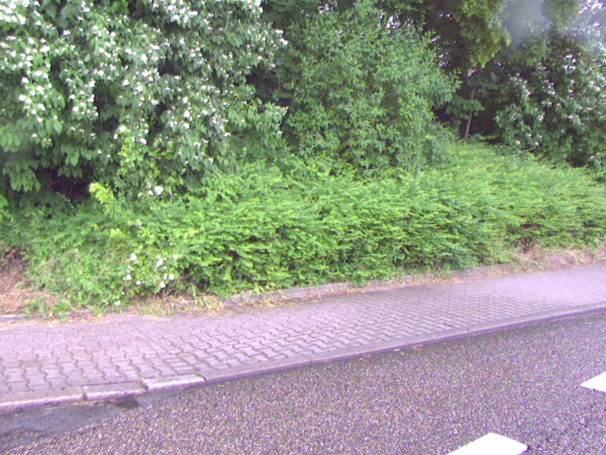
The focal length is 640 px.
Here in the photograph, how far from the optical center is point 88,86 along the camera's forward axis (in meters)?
6.28

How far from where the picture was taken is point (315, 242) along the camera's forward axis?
7.88 metres

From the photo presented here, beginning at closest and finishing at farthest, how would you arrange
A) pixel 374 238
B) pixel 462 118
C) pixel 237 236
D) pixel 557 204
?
pixel 237 236, pixel 374 238, pixel 557 204, pixel 462 118

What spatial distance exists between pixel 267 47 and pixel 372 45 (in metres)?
1.65

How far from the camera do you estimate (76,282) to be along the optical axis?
248 inches

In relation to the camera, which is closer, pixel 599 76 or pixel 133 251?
pixel 133 251

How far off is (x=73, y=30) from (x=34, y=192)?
6.37ft

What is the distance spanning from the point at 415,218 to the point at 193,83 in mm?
3498

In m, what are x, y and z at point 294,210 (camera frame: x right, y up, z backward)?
(-0.12, 0.19, -7.71)

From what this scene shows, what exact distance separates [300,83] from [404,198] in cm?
215

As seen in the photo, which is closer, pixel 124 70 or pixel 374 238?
pixel 124 70

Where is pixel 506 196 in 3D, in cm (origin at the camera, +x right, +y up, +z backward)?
(308, 47, -1056)

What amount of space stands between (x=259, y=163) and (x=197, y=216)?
1223mm

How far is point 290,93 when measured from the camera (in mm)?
9651

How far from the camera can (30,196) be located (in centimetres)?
718

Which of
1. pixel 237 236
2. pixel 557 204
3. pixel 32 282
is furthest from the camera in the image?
pixel 557 204

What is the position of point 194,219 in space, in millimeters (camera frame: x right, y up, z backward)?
(-1207, 79, -7056)

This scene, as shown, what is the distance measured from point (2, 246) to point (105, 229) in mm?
1156

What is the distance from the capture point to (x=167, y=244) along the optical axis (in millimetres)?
6716

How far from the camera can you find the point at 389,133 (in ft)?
30.8

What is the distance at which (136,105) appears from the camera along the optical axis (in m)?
6.35

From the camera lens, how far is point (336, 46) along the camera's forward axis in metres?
10.6

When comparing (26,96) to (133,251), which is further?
(133,251)
